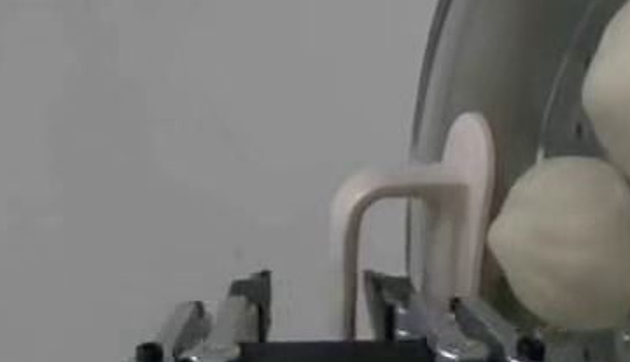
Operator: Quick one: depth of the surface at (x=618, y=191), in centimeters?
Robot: About 23.4 cm.
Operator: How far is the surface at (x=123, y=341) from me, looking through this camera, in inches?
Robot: I'd estimate 21.0 in.
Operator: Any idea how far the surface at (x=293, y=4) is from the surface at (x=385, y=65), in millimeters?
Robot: I get 97 mm.
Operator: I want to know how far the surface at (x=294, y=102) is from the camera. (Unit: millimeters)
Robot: Its depth is about 506 mm.
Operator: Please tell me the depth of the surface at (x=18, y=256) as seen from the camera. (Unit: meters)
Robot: Estimated at 0.509 m.
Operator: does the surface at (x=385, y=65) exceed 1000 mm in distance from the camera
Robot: No.
